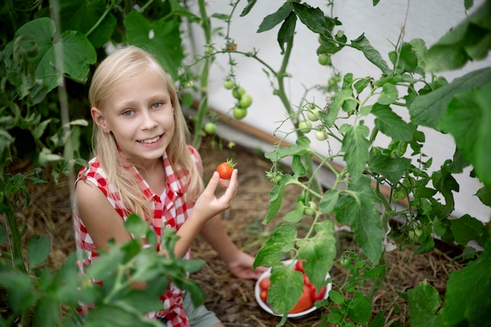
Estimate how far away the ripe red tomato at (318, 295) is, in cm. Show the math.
Edges: (310, 290), (326, 290)
True size ~ 5.0 cm
Size in pixels = 326 - 310 = 16 px
Focal length ~ 550 px
Distance from the camera = focal length * true size / size in pixels = 550 * 5.0 / 16 = 171.9 cm
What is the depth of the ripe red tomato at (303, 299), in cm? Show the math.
Edges: (306, 285), (290, 313)
True size ~ 9.9 cm
Size in pixels = sqrt((306 - 290)**2 + (313 - 285)**2) = 32 px
Distance from the camera = focal length * true size / size in pixels = 550 * 9.9 / 32 = 170.2 cm
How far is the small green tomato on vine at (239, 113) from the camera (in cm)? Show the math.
Edges: (232, 112), (247, 112)
True size ~ 5.0 cm
Size in pixels = 247 - 232 = 15 px
Distance from the camera = focal length * true size / size in pixels = 550 * 5.0 / 15 = 183.3 cm
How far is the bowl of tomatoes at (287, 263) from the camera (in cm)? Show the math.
Edges: (254, 288), (331, 288)
True size ~ 24.0 cm
Size in pixels = 331 - 254 = 77 px
Distance from the camera = focal length * true size / size in pixels = 550 * 24.0 / 77 = 171.4 cm
